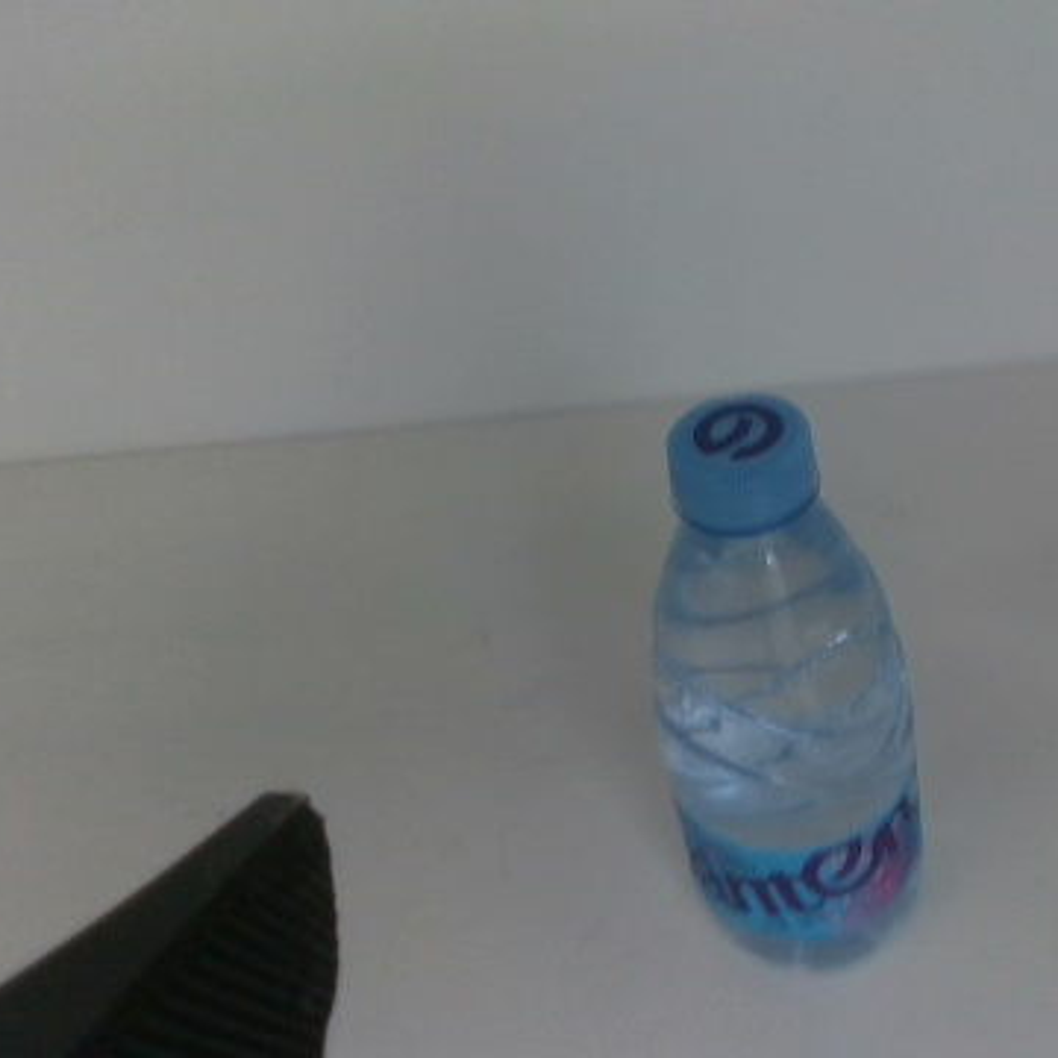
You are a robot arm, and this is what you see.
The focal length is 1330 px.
The camera is separated from the bottle by 29.2 cm.
The true width of the bottle is 6.0 cm.
